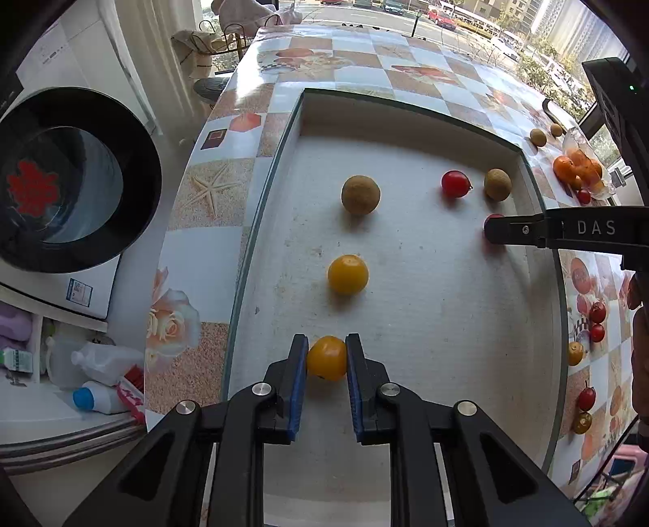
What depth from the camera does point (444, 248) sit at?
155 millimetres

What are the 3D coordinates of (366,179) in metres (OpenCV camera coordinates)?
(0.024, -0.060, 0.143)

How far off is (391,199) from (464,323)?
0.318 feet

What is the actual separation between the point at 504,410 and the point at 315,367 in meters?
0.140

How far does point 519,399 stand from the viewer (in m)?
0.126

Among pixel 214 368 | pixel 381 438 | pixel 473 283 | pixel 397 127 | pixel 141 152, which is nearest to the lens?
pixel 381 438

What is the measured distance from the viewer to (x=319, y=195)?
0.164 m

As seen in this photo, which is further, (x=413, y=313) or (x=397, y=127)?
(x=397, y=127)

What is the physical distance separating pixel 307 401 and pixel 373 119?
21.2 centimetres

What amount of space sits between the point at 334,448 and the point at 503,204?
0.229 metres

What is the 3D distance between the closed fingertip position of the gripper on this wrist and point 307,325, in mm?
15

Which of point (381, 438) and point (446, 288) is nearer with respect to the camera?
point (381, 438)

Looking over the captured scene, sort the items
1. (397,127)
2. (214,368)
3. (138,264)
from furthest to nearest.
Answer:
(138,264) > (397,127) > (214,368)

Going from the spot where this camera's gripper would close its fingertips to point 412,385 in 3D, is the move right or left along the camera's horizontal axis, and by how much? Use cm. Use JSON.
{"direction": "right", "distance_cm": 4.9}

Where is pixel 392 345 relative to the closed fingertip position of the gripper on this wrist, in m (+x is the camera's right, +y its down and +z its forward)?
(0.037, 0.004, 0.004)

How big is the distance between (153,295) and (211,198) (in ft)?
0.263

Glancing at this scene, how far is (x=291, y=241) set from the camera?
15.2 cm

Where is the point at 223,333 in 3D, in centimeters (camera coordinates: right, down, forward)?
(-6.1, 3.3, 13.5)

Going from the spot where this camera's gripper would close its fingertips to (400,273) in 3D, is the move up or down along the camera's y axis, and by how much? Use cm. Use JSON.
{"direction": "up", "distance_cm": 3.7}

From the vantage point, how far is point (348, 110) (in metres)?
0.172

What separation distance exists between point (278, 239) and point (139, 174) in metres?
0.409

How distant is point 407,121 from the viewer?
0.173 metres

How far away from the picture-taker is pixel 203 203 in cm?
16.1

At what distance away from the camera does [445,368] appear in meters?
0.131

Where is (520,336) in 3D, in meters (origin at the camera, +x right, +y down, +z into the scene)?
(0.142, 0.043, 0.140)

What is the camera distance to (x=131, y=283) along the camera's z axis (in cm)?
66.3
